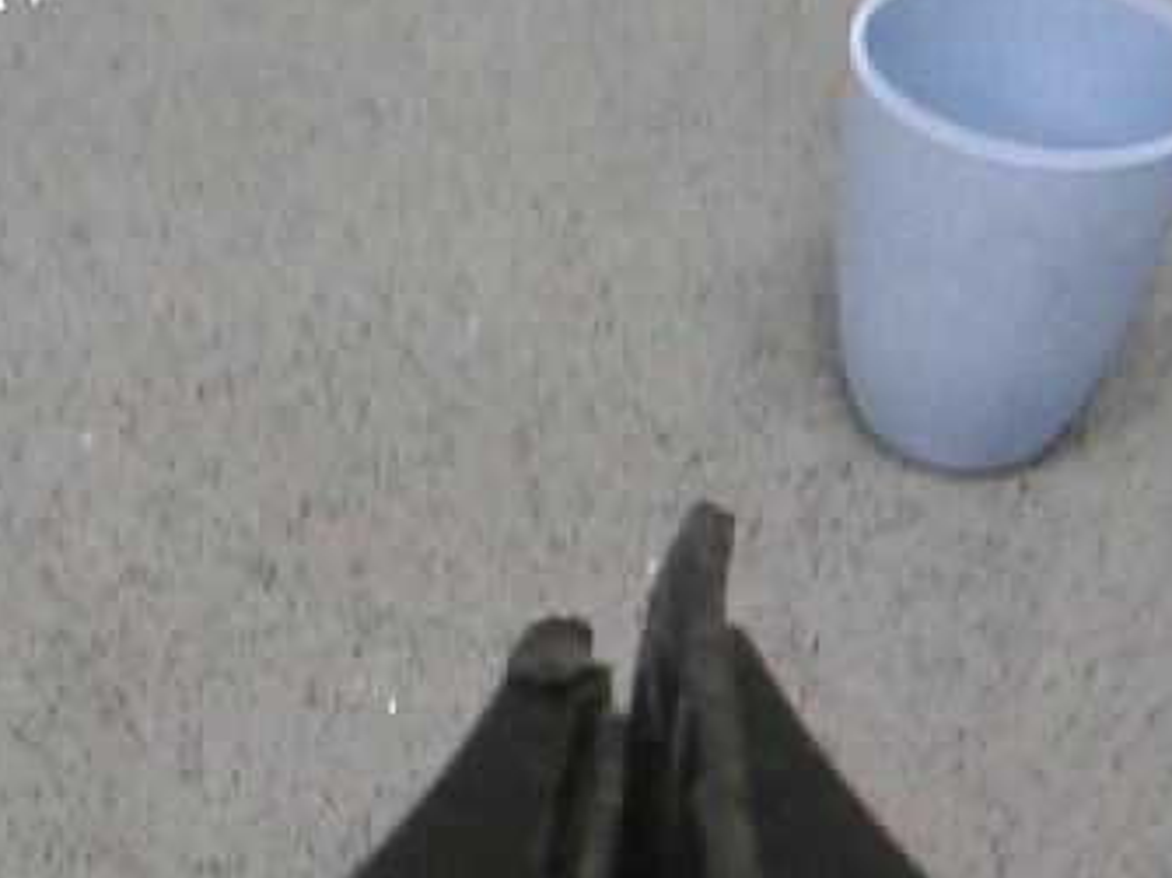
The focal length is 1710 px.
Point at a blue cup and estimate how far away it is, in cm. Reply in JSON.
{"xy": [1037, 110], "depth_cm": 40.7}
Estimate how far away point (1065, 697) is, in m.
0.367
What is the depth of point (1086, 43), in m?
0.391
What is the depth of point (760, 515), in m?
0.401
